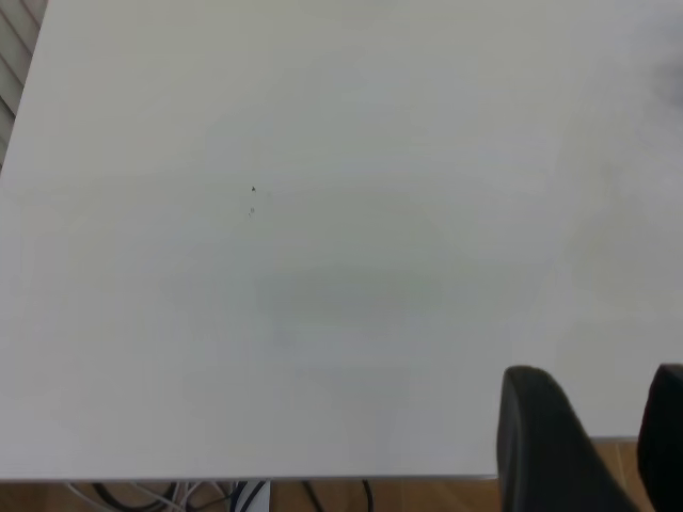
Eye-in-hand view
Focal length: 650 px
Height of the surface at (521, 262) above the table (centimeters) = 0
